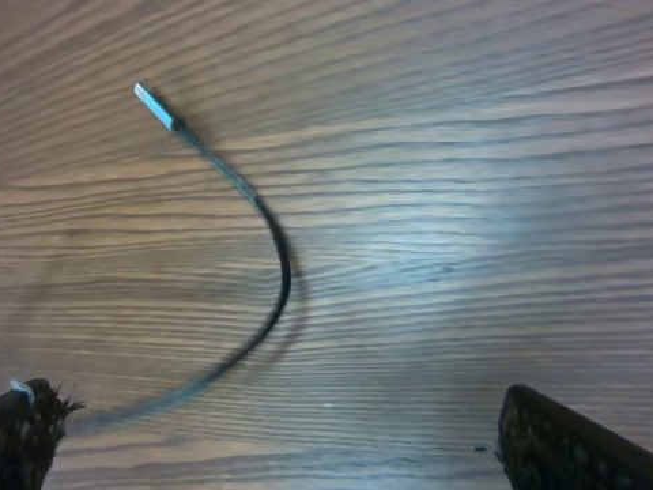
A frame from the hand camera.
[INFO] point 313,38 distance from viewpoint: 234 millimetres
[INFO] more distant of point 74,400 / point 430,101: point 74,400
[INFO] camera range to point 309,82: 233 millimetres
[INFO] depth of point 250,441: 231 millimetres
